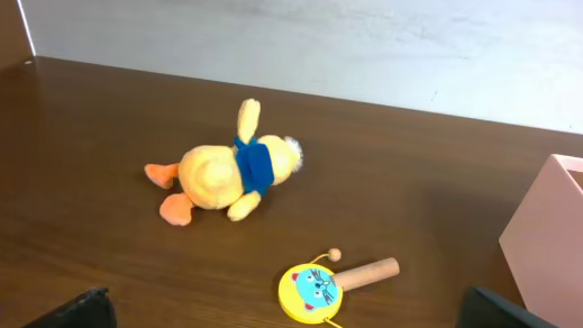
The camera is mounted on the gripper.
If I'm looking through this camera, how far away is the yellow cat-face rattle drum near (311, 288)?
Its depth is about 28.2 cm.
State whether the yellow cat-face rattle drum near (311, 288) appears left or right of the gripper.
Easy: right.
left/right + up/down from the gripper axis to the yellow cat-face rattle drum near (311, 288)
It's 1.8 cm right and 12.8 cm down.
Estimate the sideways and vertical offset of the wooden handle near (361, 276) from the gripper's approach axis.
Shift 5.9 cm right and 13.0 cm down.
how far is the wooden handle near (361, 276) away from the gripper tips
About 21.5 cm.
